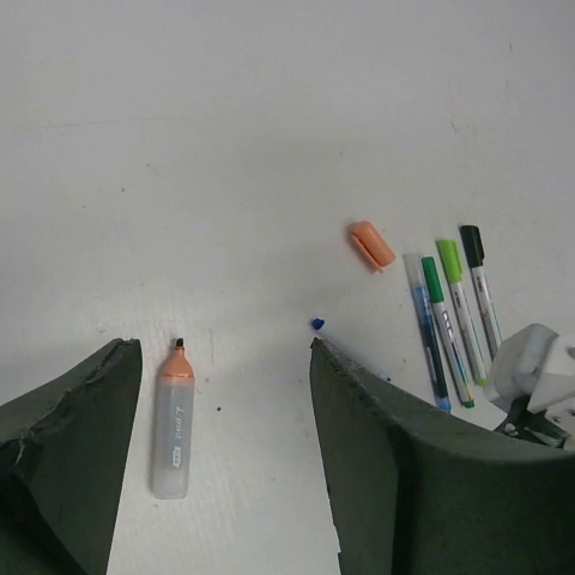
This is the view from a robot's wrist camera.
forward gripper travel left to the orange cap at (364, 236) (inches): 7.9
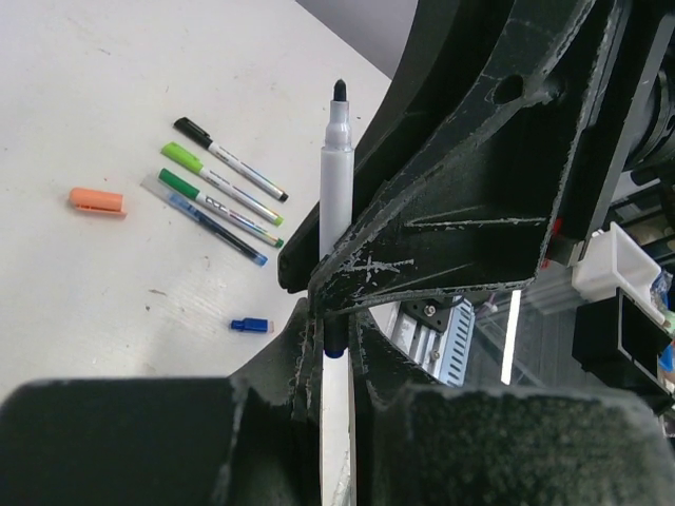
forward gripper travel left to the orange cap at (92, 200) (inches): 6.9
